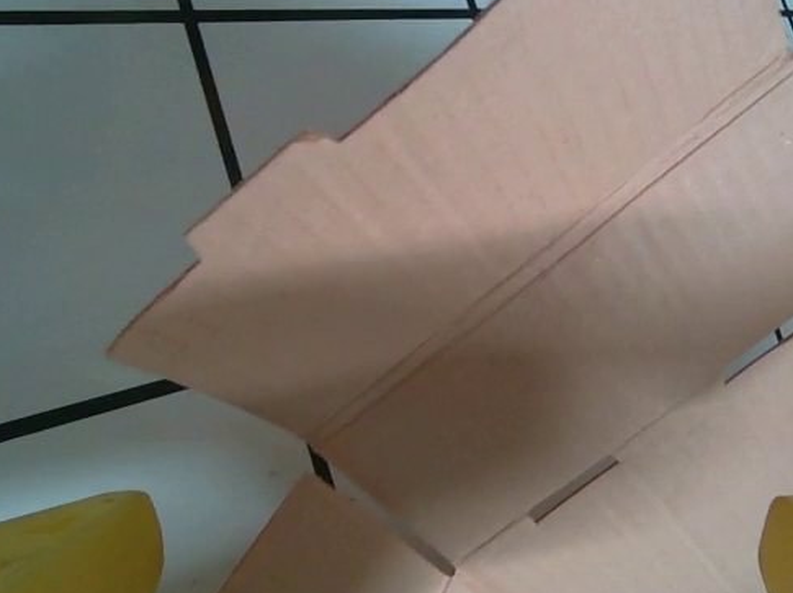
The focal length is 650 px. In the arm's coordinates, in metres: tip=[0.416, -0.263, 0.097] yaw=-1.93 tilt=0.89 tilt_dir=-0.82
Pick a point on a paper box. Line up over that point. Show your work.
Paper box: pixel (492, 294)
Going straight down, the gripper lands at: (405, 521)
Error right in the picture: about 0.002 m
Error up in the picture: about 0.033 m
Picture right, in the arm's axes = (cos(yaw), sin(yaw)) = (cos(-1.93), sin(-1.93)) = (-0.352, -0.936)
Picture up, in the arm's axes = (-sin(yaw), cos(yaw)) = (0.936, -0.352)
Move = error right * picture right + error up * picture up = 0.002 * (-0.352, -0.936) + 0.033 * (0.936, -0.352) = (0.030, -0.013) m
Target = tip + move = (0.416, -0.263) + (0.030, -0.013) = (0.446, -0.276) m
Distance to move = sqrt(0.030^2 + (-0.013)^2) = 0.033 m
Lined up before the move (within 0.02 m)? 0.033 >= 0.02, so no
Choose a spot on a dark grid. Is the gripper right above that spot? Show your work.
Dark grid: pixel (187, 13)
Going straight down, the gripper lands at: (405, 521)
Error right in the picture: about -0.043 m
Error up in the picture: about 0.134 m
Picture right, in the arm's axes = (cos(yaw), sin(yaw)) = (cos(-1.93), sin(-1.93)) = (-0.352, -0.936)
Picture up, in the arm's axes = (-sin(yaw), cos(yaw)) = (0.936, -0.352)
Move = error right * picture right + error up * picture up = -0.043 * (-0.352, -0.936) + 0.134 * (0.936, -0.352) = (0.141, -0.007) m
Target = tip + move = (0.416, -0.263) + (0.141, -0.007) = (0.557, -0.270) m
Distance to move = sqrt(0.141^2 + (-0.007)^2) = 0.141 m
Lined up (within 0.02 m)? 0.141 >= 0.02, so no
